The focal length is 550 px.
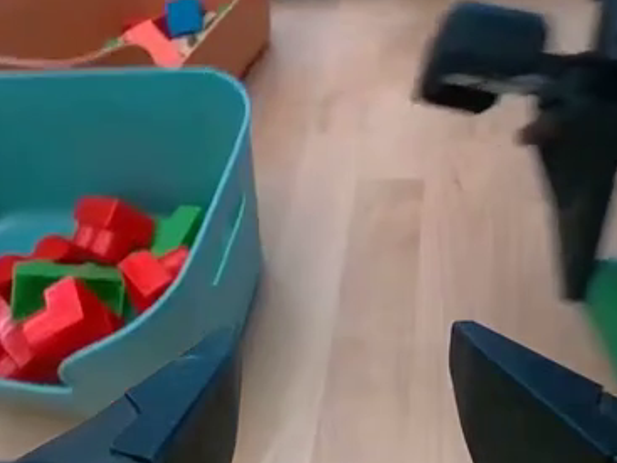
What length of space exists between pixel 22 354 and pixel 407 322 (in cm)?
22.1

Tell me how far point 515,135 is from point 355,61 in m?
0.168

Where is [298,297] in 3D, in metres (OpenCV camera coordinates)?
(-0.007, 0.042, 0.344)

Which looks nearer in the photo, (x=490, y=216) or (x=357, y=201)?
(x=490, y=216)

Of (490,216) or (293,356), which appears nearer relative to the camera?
(293,356)

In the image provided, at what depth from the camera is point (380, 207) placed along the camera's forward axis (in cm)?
38.5

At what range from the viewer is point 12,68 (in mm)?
357

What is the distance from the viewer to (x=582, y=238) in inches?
8.46

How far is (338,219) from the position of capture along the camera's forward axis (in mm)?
383

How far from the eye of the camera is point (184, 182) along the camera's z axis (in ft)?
1.209

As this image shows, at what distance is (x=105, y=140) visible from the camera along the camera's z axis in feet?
1.193

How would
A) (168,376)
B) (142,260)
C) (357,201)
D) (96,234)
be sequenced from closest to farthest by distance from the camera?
(168,376), (142,260), (96,234), (357,201)

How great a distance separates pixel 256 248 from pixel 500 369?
0.260 m

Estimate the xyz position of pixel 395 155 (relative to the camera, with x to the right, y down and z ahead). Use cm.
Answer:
(6.6, -5.6, 41.8)

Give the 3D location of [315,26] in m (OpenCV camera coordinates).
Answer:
(0.006, -0.204, 0.558)

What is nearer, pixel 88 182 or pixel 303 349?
pixel 303 349

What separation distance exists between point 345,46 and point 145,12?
0.221 meters

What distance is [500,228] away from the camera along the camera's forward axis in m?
0.358

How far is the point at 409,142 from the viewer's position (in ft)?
1.392

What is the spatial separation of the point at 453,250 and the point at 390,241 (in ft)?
0.132

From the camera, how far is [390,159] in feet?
1.364

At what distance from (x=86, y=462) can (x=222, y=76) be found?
270 mm

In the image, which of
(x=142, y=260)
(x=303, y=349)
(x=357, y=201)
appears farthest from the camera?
(x=357, y=201)
